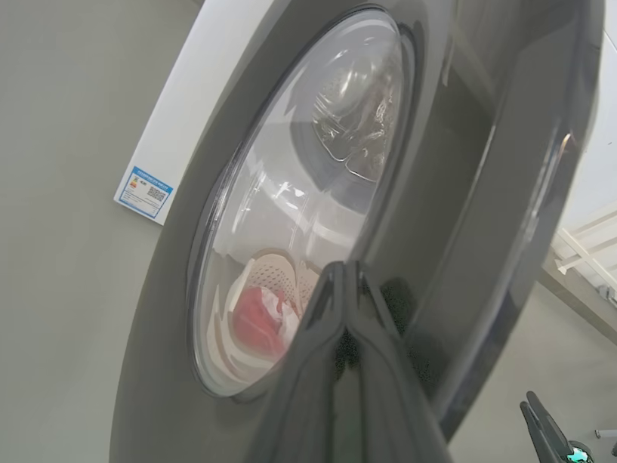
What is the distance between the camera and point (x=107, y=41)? 98.4 centimetres
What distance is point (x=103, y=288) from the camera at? 69.7 centimetres
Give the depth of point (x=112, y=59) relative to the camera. 96.8 centimetres
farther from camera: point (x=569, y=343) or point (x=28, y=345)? point (x=569, y=343)
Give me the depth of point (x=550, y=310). 170.0 centimetres
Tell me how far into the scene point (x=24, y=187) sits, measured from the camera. 70.9 centimetres
